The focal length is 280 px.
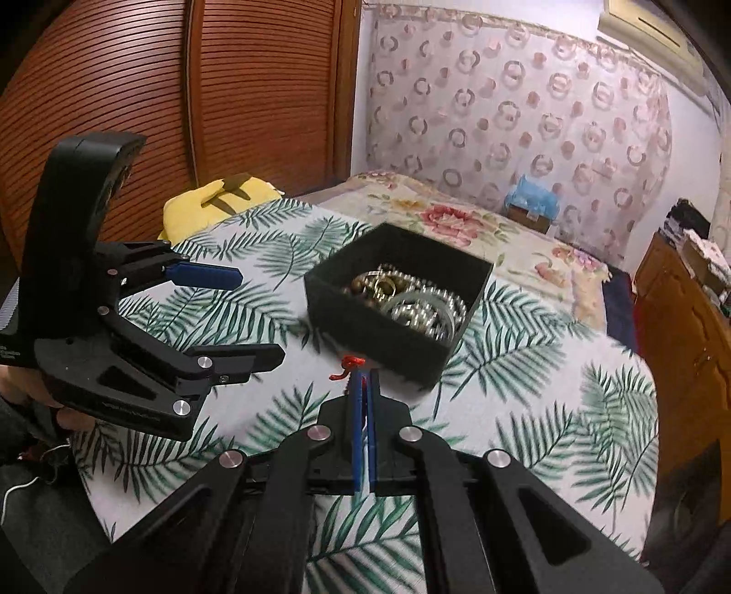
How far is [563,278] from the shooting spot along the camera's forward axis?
0.88 metres

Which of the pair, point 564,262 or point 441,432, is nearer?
point 441,432

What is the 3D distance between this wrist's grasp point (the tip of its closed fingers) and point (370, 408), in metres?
0.03

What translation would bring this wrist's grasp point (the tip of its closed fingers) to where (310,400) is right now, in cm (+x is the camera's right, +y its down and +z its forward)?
(-4.1, 3.3, 7.3)

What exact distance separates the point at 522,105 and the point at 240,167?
1774 mm

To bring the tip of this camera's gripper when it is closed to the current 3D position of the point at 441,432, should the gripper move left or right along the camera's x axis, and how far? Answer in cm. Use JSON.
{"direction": "right", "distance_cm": 5.5}

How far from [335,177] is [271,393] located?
140.3 cm

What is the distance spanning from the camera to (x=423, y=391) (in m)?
0.21

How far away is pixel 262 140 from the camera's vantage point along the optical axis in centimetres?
89.0

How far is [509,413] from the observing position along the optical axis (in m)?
0.20

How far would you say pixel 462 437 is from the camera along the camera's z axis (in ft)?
0.60

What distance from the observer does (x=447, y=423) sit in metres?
0.19

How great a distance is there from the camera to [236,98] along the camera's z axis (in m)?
0.70

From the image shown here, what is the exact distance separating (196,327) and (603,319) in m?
1.12

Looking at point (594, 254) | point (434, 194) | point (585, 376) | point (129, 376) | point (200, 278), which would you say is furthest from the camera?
point (594, 254)

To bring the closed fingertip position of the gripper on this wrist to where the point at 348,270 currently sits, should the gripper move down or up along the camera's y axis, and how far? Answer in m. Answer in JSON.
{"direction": "up", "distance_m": 0.074}

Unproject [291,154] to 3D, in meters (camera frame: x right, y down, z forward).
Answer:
(-0.314, -0.663, 1.055)

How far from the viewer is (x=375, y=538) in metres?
0.13

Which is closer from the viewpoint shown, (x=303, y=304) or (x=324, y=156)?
(x=303, y=304)

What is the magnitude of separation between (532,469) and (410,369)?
129mm

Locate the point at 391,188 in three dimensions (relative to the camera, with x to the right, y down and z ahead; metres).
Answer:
(0.134, -0.582, 1.276)

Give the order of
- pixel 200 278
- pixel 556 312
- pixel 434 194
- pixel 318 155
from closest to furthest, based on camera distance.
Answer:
pixel 200 278 < pixel 556 312 < pixel 318 155 < pixel 434 194

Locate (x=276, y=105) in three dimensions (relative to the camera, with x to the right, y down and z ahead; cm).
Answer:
(-34.3, -79.1, 84.6)

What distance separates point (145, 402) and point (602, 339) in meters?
0.42

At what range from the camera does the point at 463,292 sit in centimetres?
28.4

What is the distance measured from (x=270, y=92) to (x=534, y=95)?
5.358 feet
